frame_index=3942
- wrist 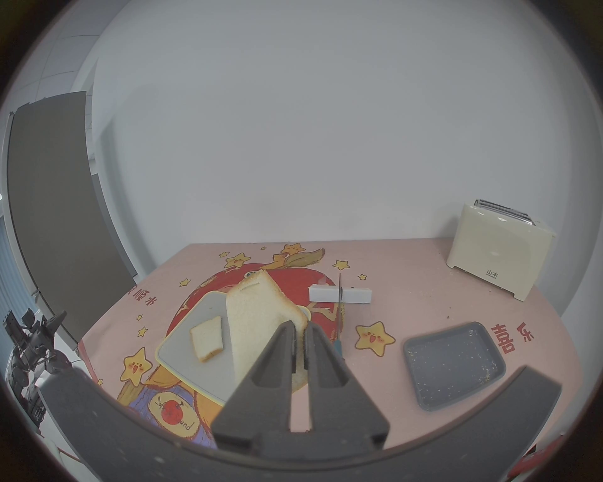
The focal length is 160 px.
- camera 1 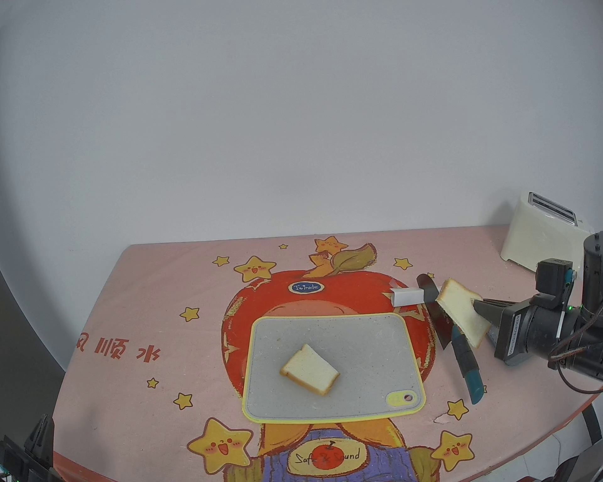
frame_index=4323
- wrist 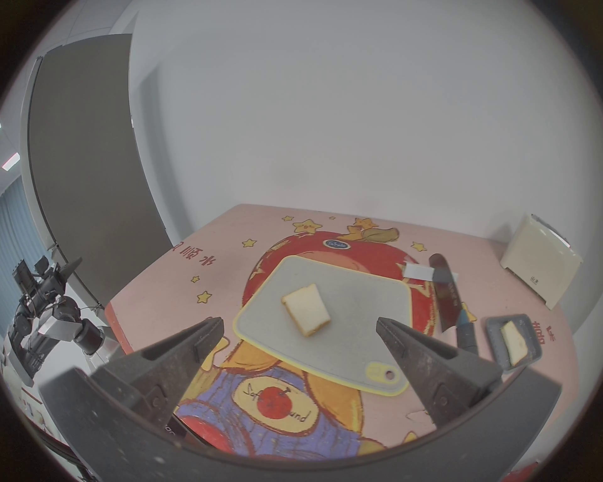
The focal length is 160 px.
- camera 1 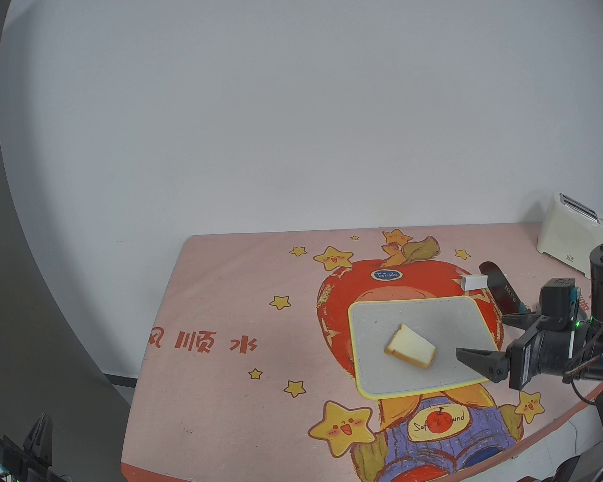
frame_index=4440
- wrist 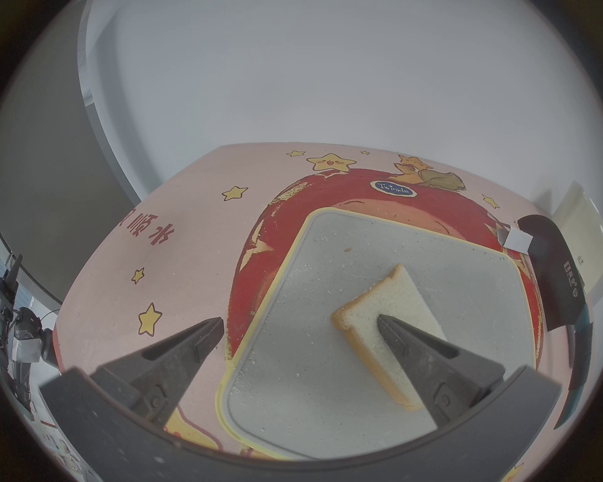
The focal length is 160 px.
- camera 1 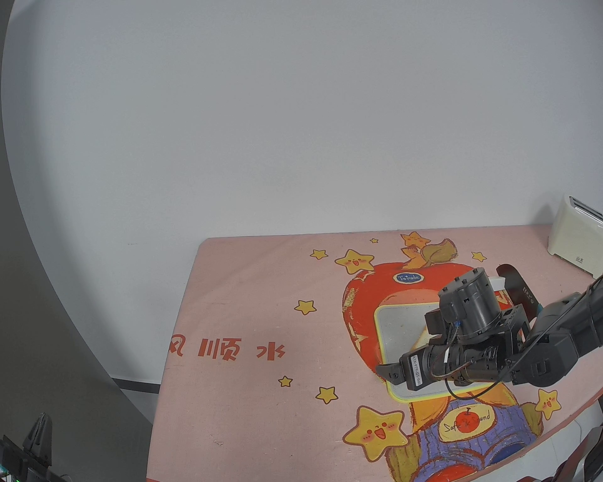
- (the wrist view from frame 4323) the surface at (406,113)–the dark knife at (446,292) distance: 43.0 centimeters
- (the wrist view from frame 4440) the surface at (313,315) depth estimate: 10.2 centimeters
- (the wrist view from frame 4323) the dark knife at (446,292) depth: 19.8 centimeters
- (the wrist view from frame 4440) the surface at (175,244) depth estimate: 15.8 centimeters
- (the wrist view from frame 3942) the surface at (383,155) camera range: 37.7 centimeters
